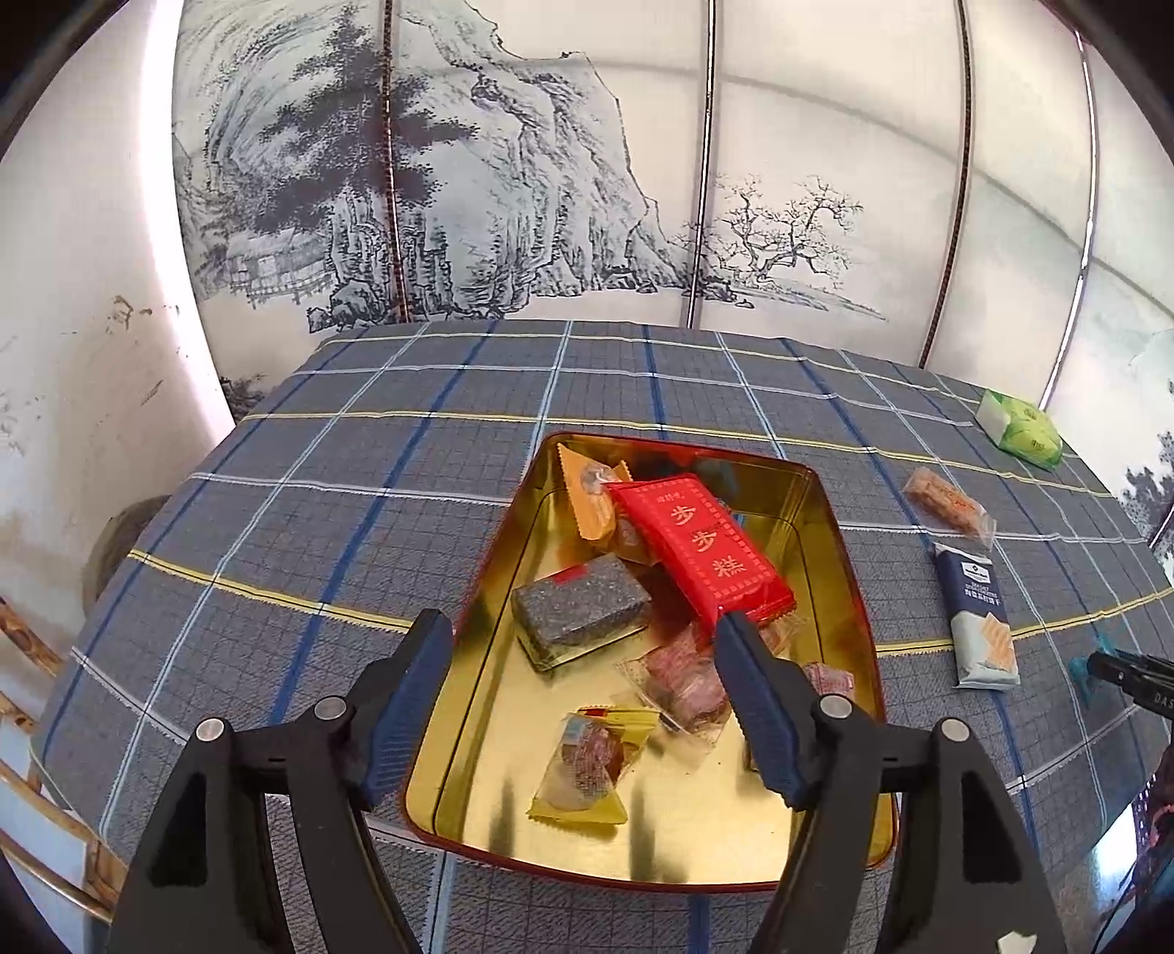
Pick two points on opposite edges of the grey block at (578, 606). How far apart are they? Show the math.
Physical span ≈ 4.2 cm
Edges: (563, 570), (597, 648)
Span in pixels = √((597 − 563)² + (648 − 570)²) = 85 px
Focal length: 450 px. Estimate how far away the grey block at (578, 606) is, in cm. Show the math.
Distance from the camera = focal length × physical span ÷ span in pixels = 450 × 4.2 ÷ 85 = 22.2 cm
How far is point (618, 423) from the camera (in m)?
0.391
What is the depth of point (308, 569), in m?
0.250
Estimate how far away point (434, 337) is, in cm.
55.8
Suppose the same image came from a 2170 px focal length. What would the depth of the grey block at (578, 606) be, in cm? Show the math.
Distance from the camera = focal length × physical span ÷ span in pixels = 2170 × 4.2 ÷ 85 = 107.2 cm
